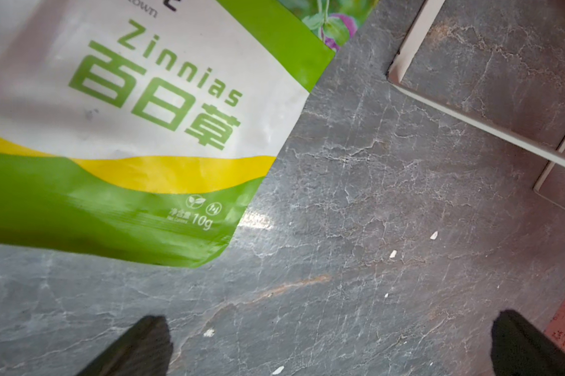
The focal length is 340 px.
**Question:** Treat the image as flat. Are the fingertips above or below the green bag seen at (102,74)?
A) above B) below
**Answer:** B)

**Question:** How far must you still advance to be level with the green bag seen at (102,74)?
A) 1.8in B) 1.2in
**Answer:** A)

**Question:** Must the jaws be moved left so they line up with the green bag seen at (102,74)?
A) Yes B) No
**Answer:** A)

